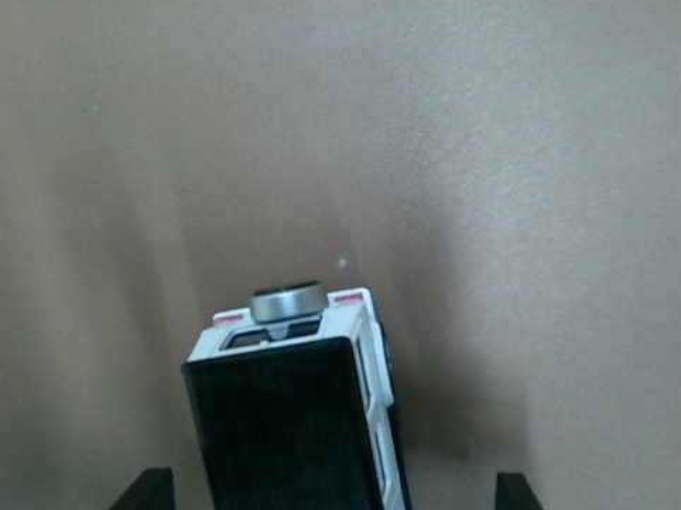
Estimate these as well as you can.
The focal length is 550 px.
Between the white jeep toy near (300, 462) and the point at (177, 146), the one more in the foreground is the white jeep toy near (300, 462).
